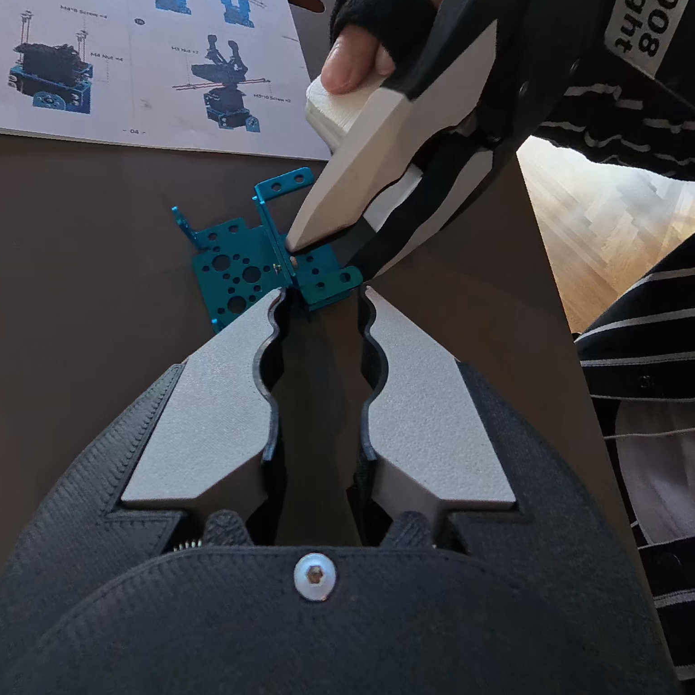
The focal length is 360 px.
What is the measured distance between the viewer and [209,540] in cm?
5.8

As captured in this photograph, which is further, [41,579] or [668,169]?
[668,169]

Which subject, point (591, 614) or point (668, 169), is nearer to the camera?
point (591, 614)

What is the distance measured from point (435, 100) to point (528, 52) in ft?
0.15

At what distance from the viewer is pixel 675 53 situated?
132 mm

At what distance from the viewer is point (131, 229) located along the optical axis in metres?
0.15

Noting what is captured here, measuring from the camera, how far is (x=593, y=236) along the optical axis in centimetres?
219.6

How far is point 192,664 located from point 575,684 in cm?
4.4

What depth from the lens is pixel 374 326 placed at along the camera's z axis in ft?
0.36

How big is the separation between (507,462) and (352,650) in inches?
1.68

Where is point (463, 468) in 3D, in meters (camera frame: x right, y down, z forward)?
(0.021, 0.022, 0.072)

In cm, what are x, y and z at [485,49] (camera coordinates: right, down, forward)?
(4.7, -10.3, 12.1)

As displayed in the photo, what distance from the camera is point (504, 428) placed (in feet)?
0.26

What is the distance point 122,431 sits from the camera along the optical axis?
75mm

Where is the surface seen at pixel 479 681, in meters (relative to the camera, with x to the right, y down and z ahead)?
(0.015, 0.037, 0.045)

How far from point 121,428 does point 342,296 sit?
0.11m

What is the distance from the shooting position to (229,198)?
0.572 feet

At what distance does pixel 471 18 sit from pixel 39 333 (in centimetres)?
18.1

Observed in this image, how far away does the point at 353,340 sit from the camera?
17.4 centimetres

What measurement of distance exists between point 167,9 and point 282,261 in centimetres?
20.1
